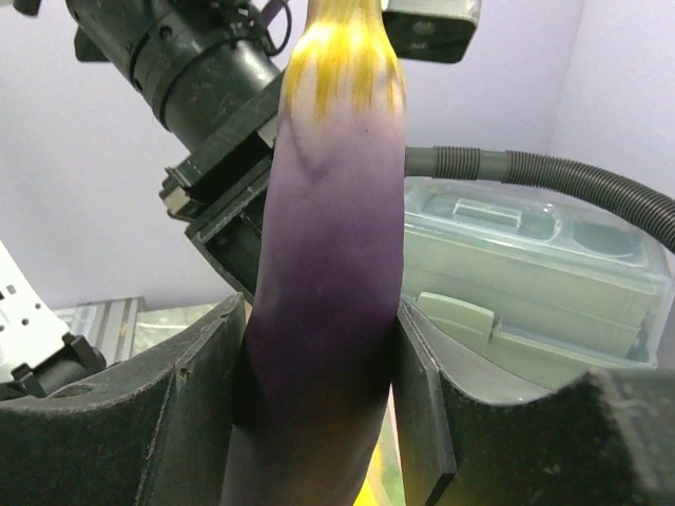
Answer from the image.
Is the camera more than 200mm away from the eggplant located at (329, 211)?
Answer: no
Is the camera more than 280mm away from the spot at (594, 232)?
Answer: yes
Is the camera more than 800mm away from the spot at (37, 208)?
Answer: no
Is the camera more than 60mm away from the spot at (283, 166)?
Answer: yes
